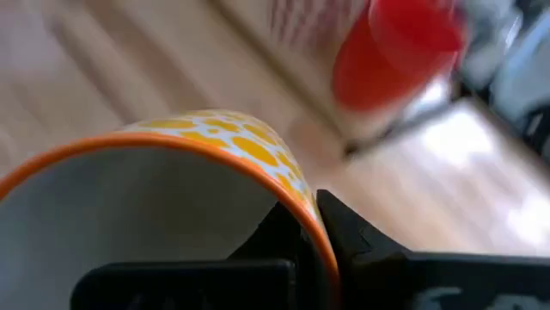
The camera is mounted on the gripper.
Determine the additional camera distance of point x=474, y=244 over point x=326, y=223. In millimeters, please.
254
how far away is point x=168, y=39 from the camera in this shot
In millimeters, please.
326
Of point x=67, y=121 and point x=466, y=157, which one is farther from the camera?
point x=466, y=157
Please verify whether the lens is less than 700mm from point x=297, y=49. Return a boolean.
true
